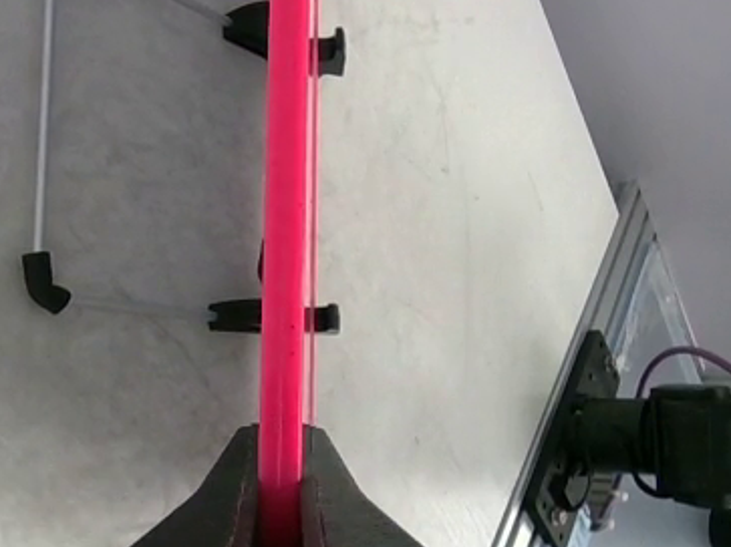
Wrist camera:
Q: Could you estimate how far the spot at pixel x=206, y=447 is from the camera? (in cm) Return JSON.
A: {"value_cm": 36.2}
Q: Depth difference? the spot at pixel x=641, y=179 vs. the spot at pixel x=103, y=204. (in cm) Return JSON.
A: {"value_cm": 51.4}
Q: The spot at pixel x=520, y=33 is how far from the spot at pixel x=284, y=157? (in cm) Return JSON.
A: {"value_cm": 60.1}
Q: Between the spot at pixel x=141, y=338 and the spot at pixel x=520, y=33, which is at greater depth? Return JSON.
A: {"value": "spot at pixel x=520, y=33"}
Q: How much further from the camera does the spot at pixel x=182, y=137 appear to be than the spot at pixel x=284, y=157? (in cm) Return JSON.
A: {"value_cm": 24.8}
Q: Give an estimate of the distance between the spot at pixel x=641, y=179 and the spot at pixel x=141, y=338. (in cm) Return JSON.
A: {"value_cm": 64.3}
